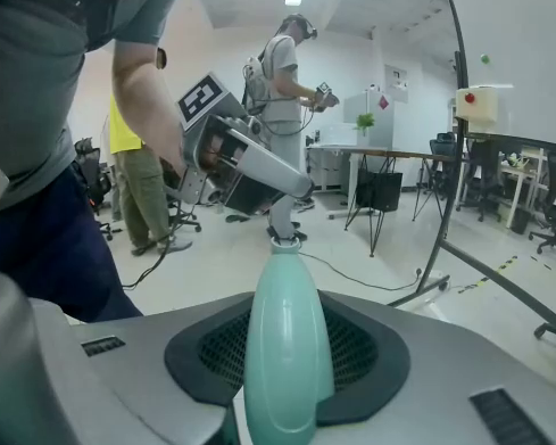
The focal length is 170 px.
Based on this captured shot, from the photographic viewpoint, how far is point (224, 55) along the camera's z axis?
112.19 inches

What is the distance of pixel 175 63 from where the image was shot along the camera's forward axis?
9.066 ft

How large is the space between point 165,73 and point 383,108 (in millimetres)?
5106

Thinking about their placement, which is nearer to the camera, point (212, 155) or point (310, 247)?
point (212, 155)

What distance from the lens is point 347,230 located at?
7.734 feet

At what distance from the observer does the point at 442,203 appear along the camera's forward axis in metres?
3.115

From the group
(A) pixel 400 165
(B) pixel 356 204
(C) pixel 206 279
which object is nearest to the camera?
(C) pixel 206 279

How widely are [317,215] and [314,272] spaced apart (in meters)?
1.465

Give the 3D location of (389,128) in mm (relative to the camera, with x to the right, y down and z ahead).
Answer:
(2393, -1984, 2924)

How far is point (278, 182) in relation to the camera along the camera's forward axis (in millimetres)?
237

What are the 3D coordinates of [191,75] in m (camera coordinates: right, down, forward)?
(-2.100, -3.363, 2.965)

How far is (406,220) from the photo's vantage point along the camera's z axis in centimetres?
246.3

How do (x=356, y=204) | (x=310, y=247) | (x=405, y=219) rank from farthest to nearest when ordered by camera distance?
(x=356, y=204) > (x=405, y=219) > (x=310, y=247)

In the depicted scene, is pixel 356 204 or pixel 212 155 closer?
pixel 212 155

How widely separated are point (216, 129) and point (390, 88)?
5.082 m

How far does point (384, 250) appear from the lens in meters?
1.799

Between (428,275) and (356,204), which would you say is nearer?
(428,275)

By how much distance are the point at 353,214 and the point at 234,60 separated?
168.60 inches

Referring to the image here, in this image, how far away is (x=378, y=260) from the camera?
166.5cm

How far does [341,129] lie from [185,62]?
3980 mm

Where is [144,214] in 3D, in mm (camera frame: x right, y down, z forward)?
(-1577, -59, 1775)

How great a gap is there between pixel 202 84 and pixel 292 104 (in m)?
1.614

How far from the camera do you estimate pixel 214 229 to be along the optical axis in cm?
267.1
